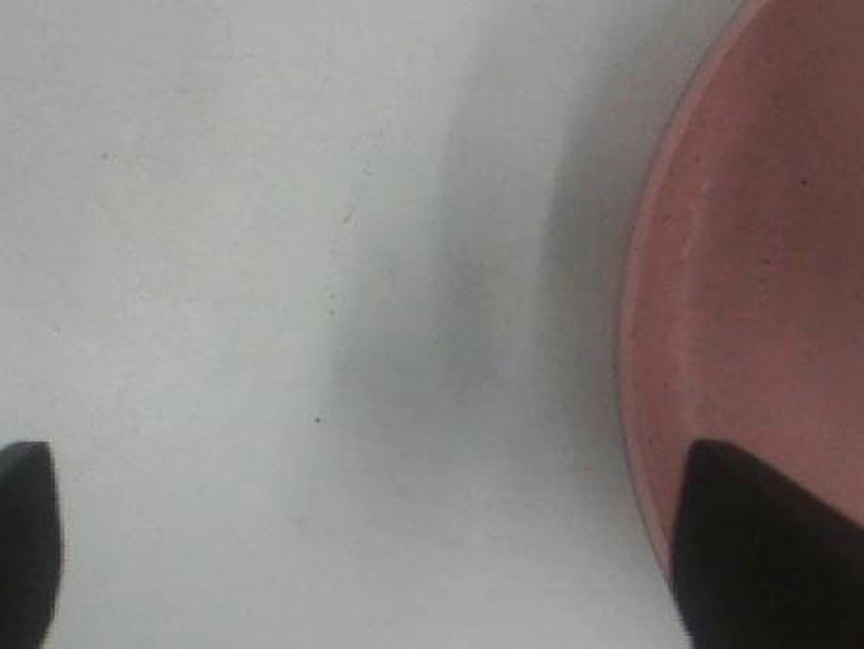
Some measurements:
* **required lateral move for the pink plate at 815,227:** right
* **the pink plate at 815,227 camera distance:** 204 mm
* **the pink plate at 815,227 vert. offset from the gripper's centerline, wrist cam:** 7 mm up
